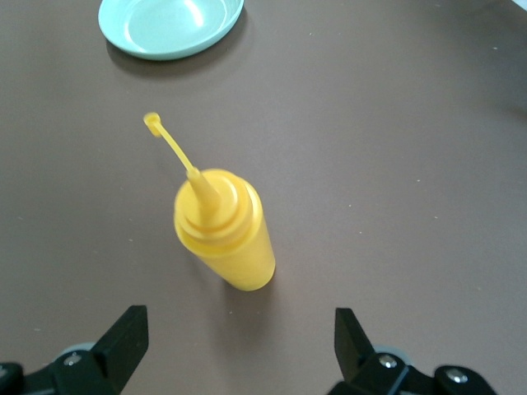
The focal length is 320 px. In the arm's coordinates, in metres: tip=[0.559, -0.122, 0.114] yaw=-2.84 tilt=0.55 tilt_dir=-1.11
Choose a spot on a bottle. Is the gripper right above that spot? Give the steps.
Bottle: at (220, 225)
Where the gripper would land: (265, 326)
Offset right in the image ≈ -0.008 m
Offset up in the image ≈ 0.040 m
Image right, in the arm's axes = (cos(yaw), sin(yaw)) = (cos(-2.84), sin(-2.84)) = (-0.955, -0.297)
Image up, in the arm's axes = (-sin(yaw), cos(yaw)) = (0.297, -0.955)
Move = offset right * image right + offset up * image up = -0.008 * (-0.955, -0.297) + 0.040 * (0.297, -0.955) = (0.020, -0.036) m
New position = tip + move = (0.559, -0.122) + (0.020, -0.036) = (0.579, -0.158) m
Distance to move = sqrt(0.020^2 + (-0.036)^2) = 0.041 m
Lined up (within 0.02 m)? 0.041 >= 0.02, so no
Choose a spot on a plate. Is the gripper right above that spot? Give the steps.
Plate: at (149, 29)
Where the gripper would land: (265, 326)
Offset right in the image ≈ -0.154 m
Offset up in the image ≈ 0.382 m
Image right, in the arm's axes = (cos(yaw), sin(yaw)) = (cos(-2.84), sin(-2.84)) = (-0.955, -0.297)
Image up, in the arm's axes = (-sin(yaw), cos(yaw)) = (0.297, -0.955)
Move = offset right * image right + offset up * image up = -0.154 * (-0.955, -0.297) + 0.382 * (0.297, -0.955) = (0.261, -0.319) m
New position = tip + move = (0.559, -0.122) + (0.261, -0.319) = (0.820, -0.441) m
Distance to move = sqrt(0.261^2 + (-0.319)^2) = 0.412 m
Lined up (within 0.02 m)? 0.412 >= 0.02, so no
